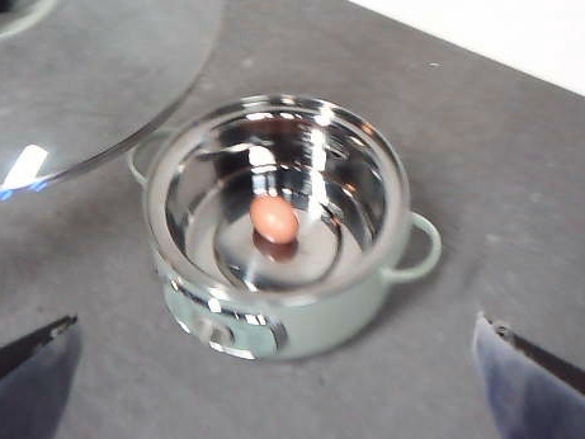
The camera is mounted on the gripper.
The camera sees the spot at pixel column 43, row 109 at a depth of 0.75 metres.
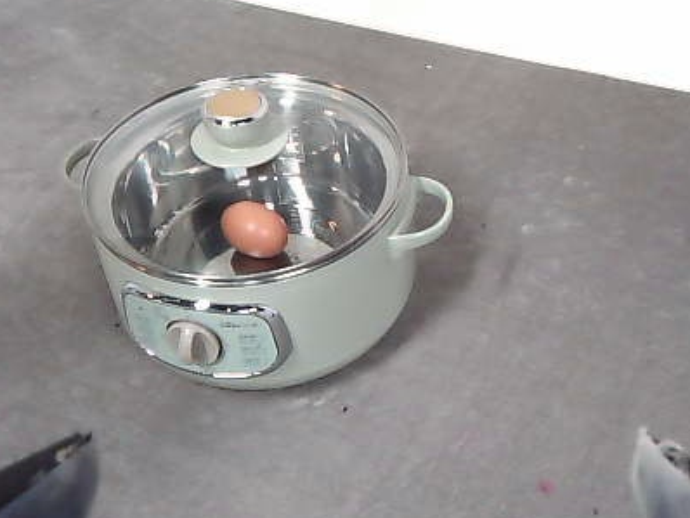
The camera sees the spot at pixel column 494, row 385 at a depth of 0.60 metres.
